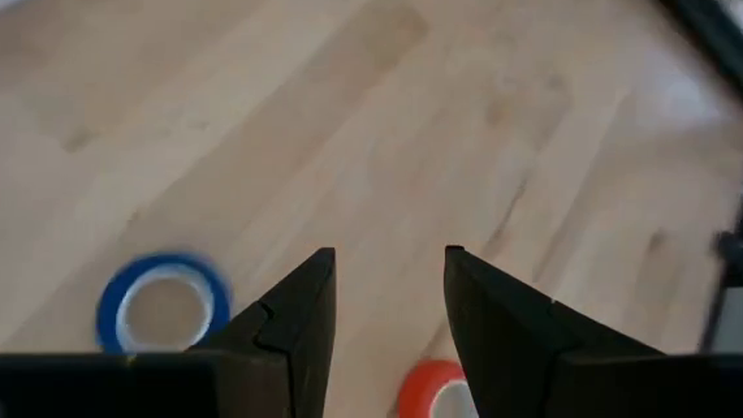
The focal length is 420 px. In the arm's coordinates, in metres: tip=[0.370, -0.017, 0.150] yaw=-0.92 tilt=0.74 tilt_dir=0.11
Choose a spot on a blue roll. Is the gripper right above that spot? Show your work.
Blue roll: pixel (164, 266)
Going straight down, the gripper lands at: (253, 284)
Offset right in the picture ≈ -0.050 m
Offset up in the picture ≈ 0.007 m
Picture right, in the arm's axes = (cos(yaw), sin(yaw)) = (cos(-0.92), sin(-0.92)) = (0.606, -0.796)
Picture up, in the arm's axes = (-sin(yaw), cos(yaw)) = (0.796, 0.606)
Move = offset right × picture right + offset up × picture up = -0.050 × (0.606, -0.796) + 0.007 × (0.796, 0.606) = (-0.025, 0.044) m
Target = tip + move = (0.370, -0.017) + (-0.025, 0.044) = (0.345, 0.027) m
Length of the move = √((-0.025)² + 0.044²) = 0.051 m
Lined up (within 0.02 m)? 0.051 ≥ 0.02, so no
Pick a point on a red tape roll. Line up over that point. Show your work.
Red tape roll: pixel (436, 374)
Going straight down, the gripper lands at: (253, 284)
Offset right in the picture ≈ 0.108 m
Offset up in the picture ≈ -0.052 m
Picture right, in the arm's axes = (cos(yaw), sin(yaw)) = (cos(-0.92), sin(-0.92)) = (0.606, -0.796)
Picture up, in the arm's axes = (-sin(yaw), cos(yaw)) = (0.796, 0.606)
Move = offset right × picture right + offset up × picture up = 0.108 × (0.606, -0.796) + (-0.052) × (0.796, 0.606) = (0.024, -0.117) m
Target = tip + move = (0.370, -0.017) + (0.024, -0.117) = (0.394, -0.134) m
Length of the move = √(0.024² + (-0.117)²) = 0.119 m
Lined up before moving (within 0.02 m)? 0.119 ≥ 0.02, so no
